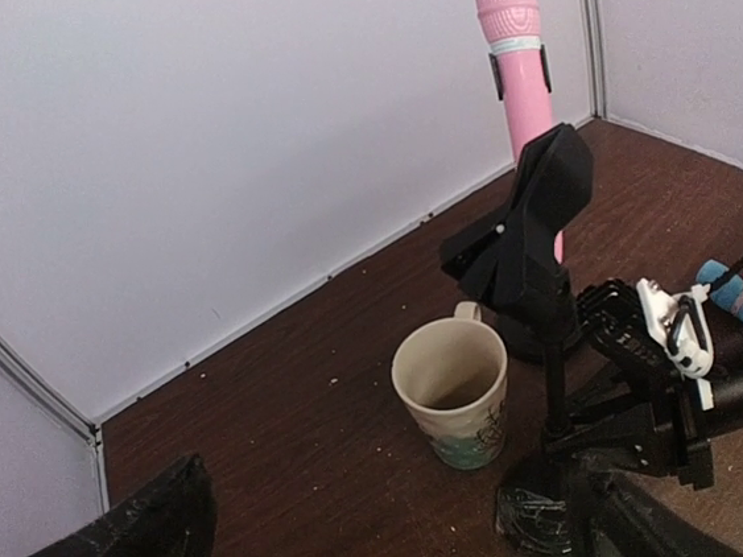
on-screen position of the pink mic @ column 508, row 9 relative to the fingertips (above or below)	Above.
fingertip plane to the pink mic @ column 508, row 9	24.3 centimetres.
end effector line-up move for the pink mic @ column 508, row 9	7.9 centimetres to the right, then 12.9 centimetres up.
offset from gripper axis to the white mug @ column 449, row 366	5.4 centimetres to the right, then 16.9 centimetres down.
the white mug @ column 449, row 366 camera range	39.5 centimetres.
